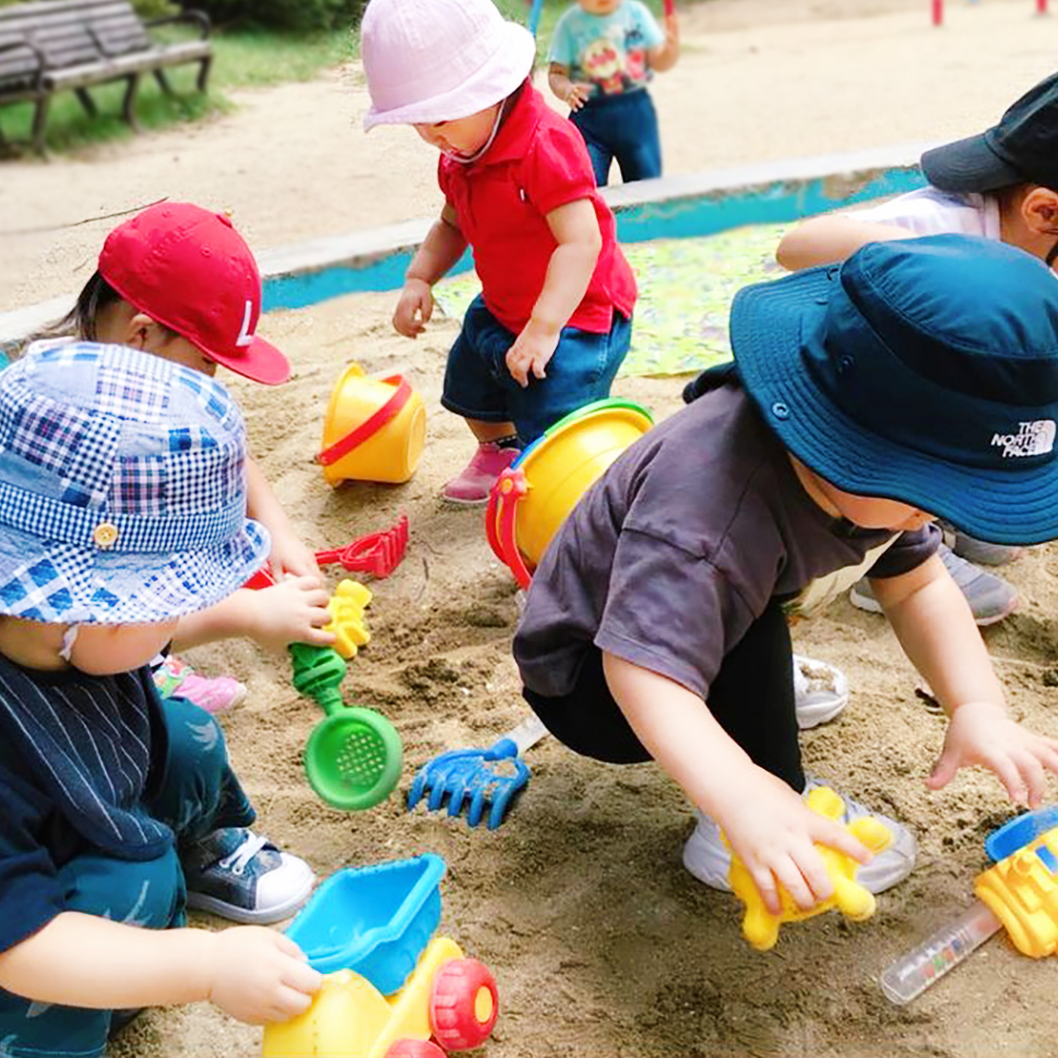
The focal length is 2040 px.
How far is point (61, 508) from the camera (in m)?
1.323
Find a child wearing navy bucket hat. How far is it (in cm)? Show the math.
Pixel: (805, 526)
Opposite edges: (660, 762), (1027, 258)
Apparent span = sqrt((1027 - 660)**2 + (762 - 258)**2) = 623 px
Physical span ~ 44.3 cm
Distance = focal length * physical span / apparent span = 2040 * 44.3 / 623 = 145.1 cm
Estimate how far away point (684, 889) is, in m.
1.661
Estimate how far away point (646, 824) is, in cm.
173.5
